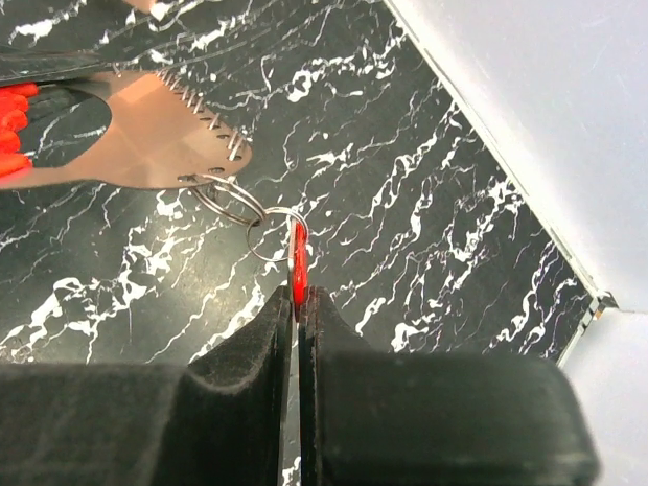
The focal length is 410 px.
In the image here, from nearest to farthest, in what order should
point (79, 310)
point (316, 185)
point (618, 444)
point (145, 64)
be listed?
1. point (79, 310)
2. point (145, 64)
3. point (316, 185)
4. point (618, 444)

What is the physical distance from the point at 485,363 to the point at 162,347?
15.65 inches

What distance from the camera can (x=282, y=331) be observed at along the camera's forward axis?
0.333ft

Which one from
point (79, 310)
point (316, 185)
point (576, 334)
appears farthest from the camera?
point (576, 334)

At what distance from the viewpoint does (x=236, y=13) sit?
443 millimetres

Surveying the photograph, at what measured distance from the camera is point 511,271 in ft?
1.915

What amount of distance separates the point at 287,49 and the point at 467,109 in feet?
0.875

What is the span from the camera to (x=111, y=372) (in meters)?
0.033

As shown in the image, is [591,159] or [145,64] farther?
[591,159]

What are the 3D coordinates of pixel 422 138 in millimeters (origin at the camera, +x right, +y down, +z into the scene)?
(128, -136, 536)

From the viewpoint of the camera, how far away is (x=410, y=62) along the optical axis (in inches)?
21.17

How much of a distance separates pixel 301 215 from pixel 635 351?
21.51 inches

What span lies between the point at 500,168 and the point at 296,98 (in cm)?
31.7

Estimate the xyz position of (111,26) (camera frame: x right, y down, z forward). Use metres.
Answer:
(-0.203, -0.207, 0.389)

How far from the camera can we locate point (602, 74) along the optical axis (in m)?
0.459

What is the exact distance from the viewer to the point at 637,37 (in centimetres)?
41.5

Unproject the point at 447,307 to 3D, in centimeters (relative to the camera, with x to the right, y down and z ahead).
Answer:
(16.0, 8.4, 53.1)

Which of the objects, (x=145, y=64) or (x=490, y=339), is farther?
(x=490, y=339)

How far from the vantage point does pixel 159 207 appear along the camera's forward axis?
15.51 inches

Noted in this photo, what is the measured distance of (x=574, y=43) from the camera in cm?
45.5

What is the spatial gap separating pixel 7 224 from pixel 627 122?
0.647 metres

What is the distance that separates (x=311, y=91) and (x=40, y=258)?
0.322 metres

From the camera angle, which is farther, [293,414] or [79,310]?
[293,414]
